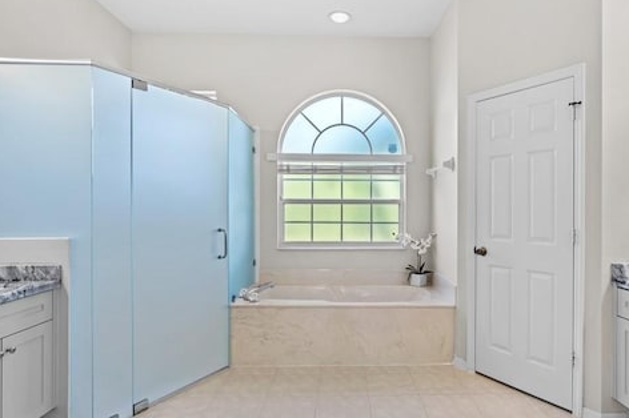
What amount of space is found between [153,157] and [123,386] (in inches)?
54.8

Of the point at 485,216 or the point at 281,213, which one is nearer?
the point at 485,216

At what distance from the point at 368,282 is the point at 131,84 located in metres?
2.69

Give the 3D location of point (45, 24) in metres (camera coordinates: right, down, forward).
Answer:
(-1.89, -1.31, 3.11)

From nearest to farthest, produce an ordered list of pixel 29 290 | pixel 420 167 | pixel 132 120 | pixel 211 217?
pixel 29 290 → pixel 132 120 → pixel 211 217 → pixel 420 167

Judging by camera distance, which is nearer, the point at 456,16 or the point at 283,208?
the point at 456,16

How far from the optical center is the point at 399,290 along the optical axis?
12.7ft

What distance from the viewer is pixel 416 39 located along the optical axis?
406 centimetres

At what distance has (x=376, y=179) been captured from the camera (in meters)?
4.23

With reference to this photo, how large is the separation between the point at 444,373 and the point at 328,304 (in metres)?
1.02

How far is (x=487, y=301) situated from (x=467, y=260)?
33cm

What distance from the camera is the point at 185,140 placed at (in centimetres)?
290

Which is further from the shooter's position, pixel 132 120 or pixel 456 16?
pixel 456 16

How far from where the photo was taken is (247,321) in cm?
327

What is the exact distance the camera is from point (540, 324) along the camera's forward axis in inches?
98.1

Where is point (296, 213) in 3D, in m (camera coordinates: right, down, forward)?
(-0.17, 0.05, 4.30)

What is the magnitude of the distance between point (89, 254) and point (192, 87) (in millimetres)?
2351

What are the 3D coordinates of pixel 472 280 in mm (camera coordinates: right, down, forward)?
(1191, 535, 2939)

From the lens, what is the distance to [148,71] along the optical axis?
13.8ft

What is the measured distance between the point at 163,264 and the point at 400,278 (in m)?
2.31

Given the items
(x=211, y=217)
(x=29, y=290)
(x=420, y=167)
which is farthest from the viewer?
(x=420, y=167)

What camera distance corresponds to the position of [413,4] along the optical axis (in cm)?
342

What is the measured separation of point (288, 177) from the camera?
4.29 metres
